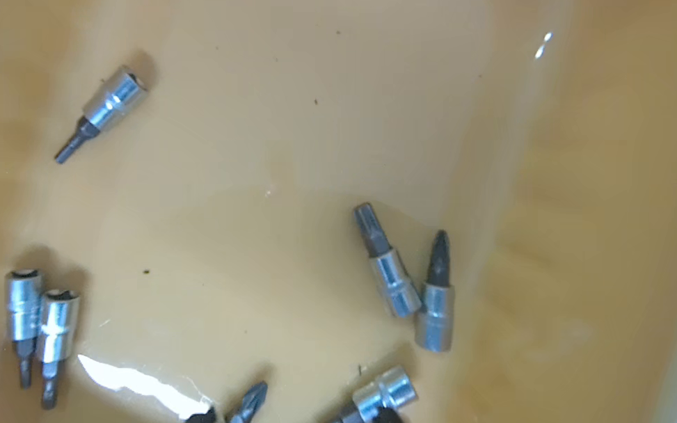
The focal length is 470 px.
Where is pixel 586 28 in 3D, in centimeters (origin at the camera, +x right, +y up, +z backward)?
(7.1, 5.0, -14.1)

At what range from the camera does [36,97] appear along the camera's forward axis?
12.3cm

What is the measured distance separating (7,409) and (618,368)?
16.4 centimetres

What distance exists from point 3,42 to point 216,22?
5.8 centimetres

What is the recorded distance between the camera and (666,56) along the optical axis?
0.11m

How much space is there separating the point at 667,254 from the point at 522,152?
0.06 m

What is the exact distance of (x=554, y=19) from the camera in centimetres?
14.6

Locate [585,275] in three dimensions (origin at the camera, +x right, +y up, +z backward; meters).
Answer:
(0.057, -0.013, -0.119)

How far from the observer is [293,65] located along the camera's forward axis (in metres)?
0.14

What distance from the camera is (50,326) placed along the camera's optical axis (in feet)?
0.43

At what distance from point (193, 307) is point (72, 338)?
0.04 m

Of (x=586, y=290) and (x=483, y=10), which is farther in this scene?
(x=483, y=10)

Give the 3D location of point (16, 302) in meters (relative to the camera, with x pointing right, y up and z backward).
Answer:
(-0.095, -0.025, -0.130)

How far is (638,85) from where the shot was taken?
119 millimetres

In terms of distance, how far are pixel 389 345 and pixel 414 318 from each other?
0.037 ft

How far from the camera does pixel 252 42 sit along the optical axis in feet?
0.46

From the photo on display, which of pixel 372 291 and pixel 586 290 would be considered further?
pixel 372 291

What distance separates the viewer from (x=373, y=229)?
144mm

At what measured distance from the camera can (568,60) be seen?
14.5 centimetres

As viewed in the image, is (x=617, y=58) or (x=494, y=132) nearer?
(x=617, y=58)

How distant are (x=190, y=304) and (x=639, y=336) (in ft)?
0.37
